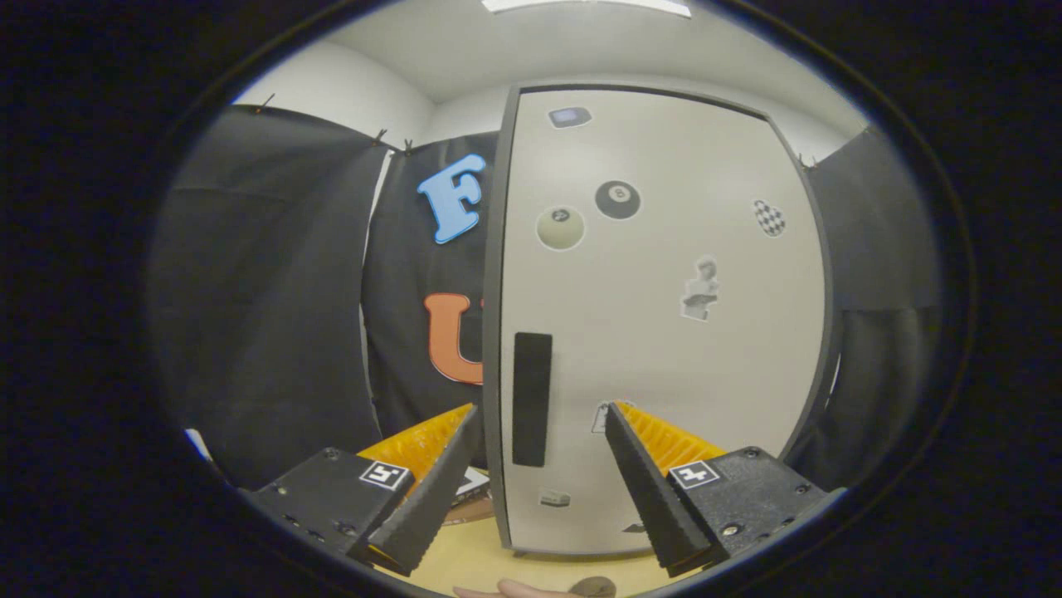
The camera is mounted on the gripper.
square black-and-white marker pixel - [384, 475]
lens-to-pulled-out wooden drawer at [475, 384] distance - No pulled-out wooden drawer in this image
